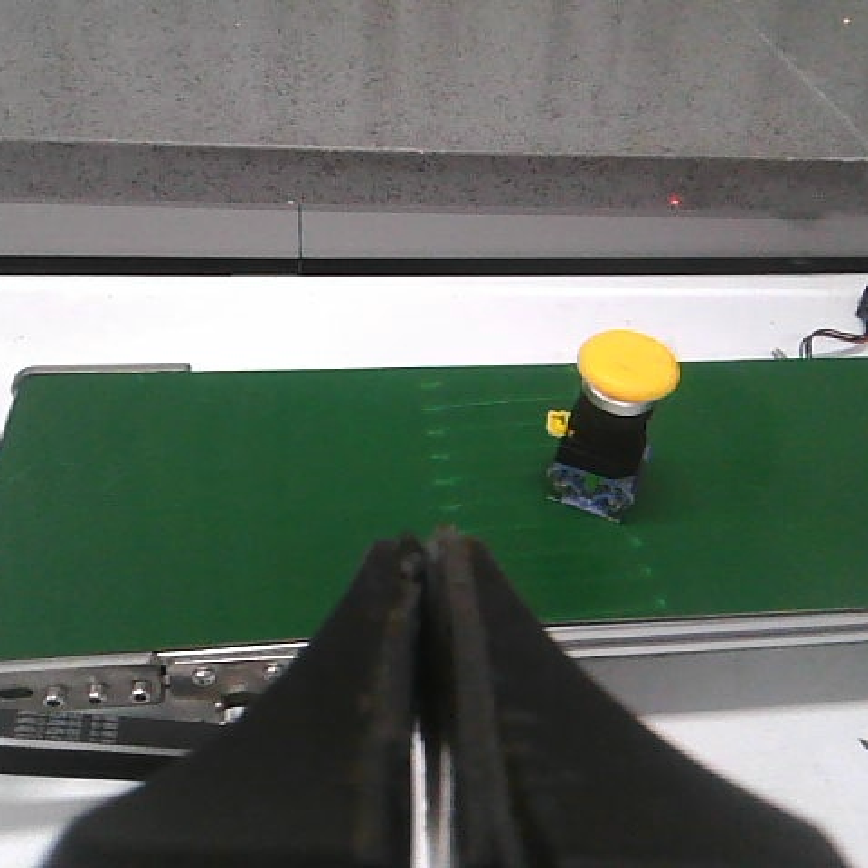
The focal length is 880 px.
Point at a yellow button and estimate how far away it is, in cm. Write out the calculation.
Position in the image: (624, 362)
Edges: (577, 366), (679, 366)
Span in the image = 679 - 577 = 102 px
True span ≈ 3.9 cm
Distance from the camera = focal length * true span / span in the image = 880 * 3.9 / 102 = 33.6 cm
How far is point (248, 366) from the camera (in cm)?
52.9
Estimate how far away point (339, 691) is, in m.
0.077
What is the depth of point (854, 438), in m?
0.416
